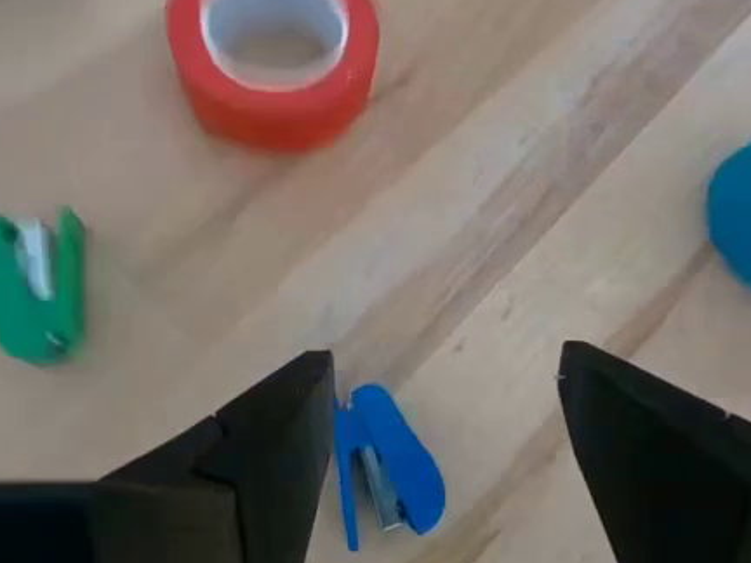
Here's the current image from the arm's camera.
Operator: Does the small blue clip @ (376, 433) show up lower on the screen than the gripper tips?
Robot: yes
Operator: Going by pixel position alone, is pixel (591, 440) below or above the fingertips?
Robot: below
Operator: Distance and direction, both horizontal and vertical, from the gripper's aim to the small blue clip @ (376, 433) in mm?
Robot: left by 13; down by 35
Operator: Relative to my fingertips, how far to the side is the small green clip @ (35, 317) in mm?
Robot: left by 100
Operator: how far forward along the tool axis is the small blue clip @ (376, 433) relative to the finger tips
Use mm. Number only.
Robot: 26
